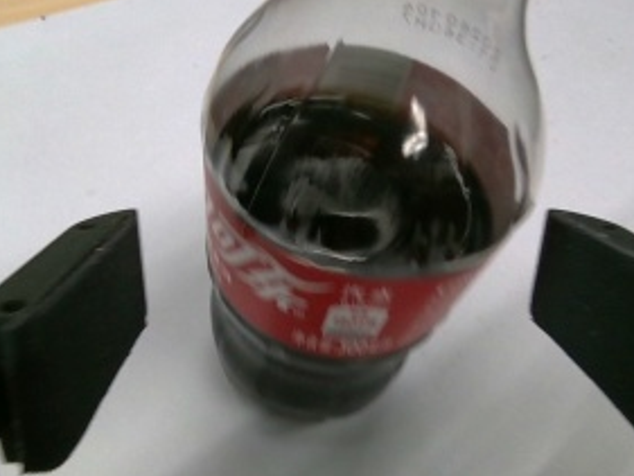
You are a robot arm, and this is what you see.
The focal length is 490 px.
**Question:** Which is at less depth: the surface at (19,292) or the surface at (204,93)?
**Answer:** the surface at (19,292)

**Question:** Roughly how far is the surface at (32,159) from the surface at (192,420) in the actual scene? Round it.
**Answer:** 13 cm

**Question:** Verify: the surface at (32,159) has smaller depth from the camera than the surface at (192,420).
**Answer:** no

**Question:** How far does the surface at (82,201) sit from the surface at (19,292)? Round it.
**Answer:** 13 cm

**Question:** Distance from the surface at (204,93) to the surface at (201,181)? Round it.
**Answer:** 6 cm

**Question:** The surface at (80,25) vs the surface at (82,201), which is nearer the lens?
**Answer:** the surface at (82,201)

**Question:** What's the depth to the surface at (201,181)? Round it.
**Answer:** 21 cm

